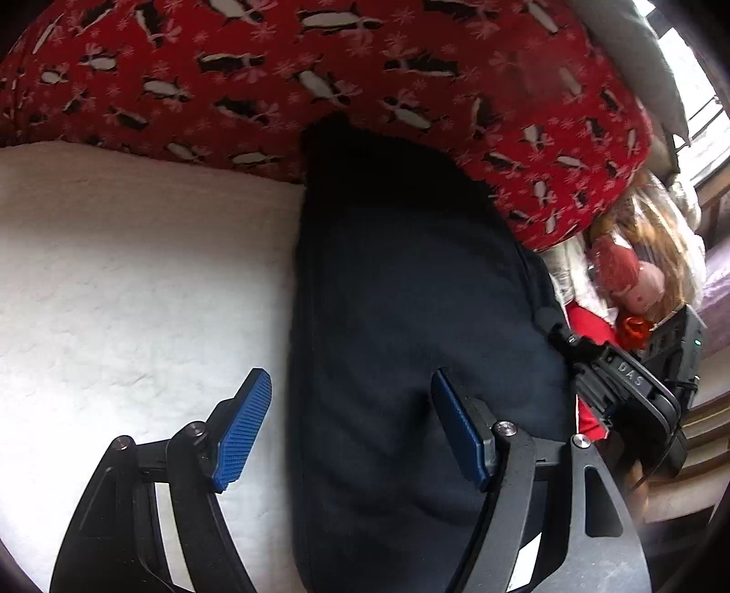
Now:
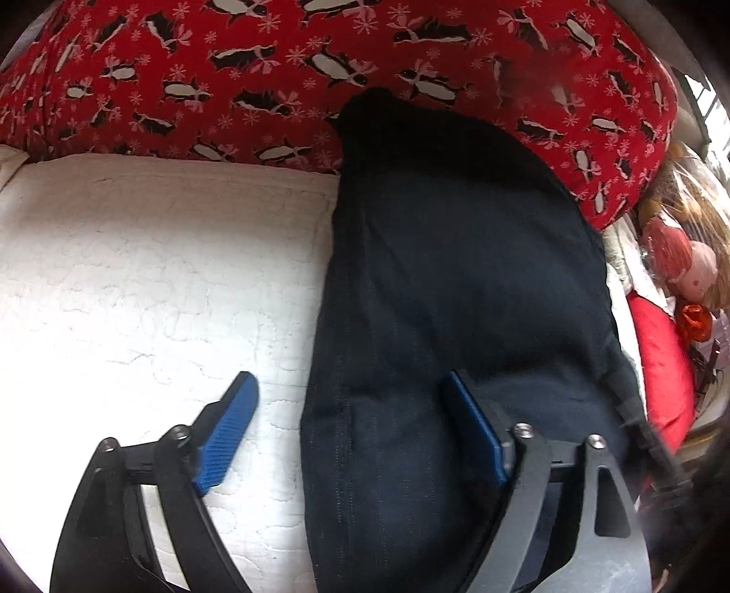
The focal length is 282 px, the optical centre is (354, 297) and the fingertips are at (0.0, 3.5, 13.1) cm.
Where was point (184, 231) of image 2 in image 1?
[171, 251]
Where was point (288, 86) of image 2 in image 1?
[271, 97]
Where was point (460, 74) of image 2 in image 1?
[440, 106]
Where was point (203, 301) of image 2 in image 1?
[196, 325]
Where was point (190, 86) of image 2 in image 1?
[171, 85]
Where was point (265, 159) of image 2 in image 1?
[237, 163]
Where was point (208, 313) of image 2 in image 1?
[202, 336]
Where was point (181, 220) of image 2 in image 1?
[166, 237]
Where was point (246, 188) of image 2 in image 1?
[225, 205]
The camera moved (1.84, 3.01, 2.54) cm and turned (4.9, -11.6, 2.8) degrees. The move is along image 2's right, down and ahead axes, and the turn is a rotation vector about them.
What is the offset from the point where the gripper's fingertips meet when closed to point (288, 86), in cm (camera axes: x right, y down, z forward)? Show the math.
In image 1: (271, 97)
Lens distortion: too large to triangulate
Estimated depth ≈ 18.1 cm
Right of the camera ≈ -5.5 cm
Down from the camera ≈ -17.6 cm
Offset = (right, down, depth) − fingertips = (-5.5, -17.6, 18.1) − (0.0, 3.5, 13.1) = (-5.5, -21.1, 5.0) cm
Between the fingers? no
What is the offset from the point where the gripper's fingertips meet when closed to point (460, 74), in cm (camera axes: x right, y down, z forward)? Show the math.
In image 1: (440, 106)
Lens distortion: too large to triangulate
Estimated depth ≈ 16.3 cm
Right of the camera ≈ 8.7 cm
Down from the camera ≈ -18.2 cm
Offset = (right, down, depth) − fingertips = (8.7, -18.2, 16.3) − (0.0, 3.5, 13.1) = (8.7, -21.7, 3.2) cm
Between the fingers? no
